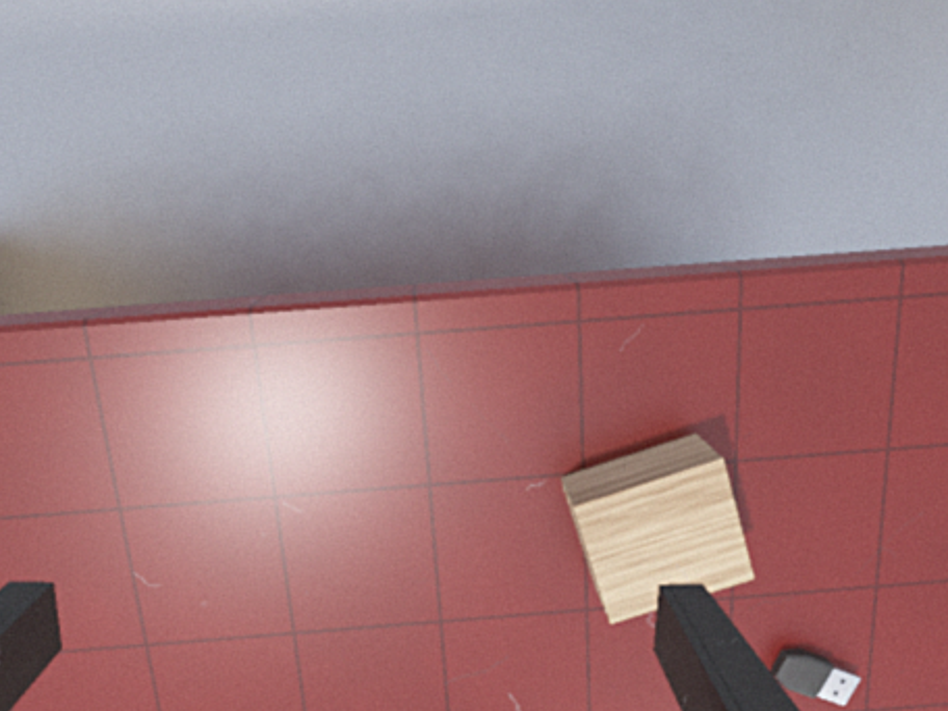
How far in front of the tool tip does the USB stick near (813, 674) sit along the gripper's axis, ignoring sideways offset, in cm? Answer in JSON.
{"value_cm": 13.3}
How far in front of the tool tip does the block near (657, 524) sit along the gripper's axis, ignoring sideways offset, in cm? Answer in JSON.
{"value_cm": 11.3}
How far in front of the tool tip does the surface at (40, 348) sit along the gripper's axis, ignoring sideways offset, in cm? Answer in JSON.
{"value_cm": 13.1}
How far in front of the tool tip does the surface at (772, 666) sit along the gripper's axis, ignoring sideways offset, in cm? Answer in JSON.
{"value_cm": 13.8}
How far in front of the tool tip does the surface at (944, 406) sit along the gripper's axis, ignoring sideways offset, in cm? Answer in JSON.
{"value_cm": 13.9}
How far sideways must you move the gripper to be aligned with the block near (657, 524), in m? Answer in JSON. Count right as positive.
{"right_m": 0.079}
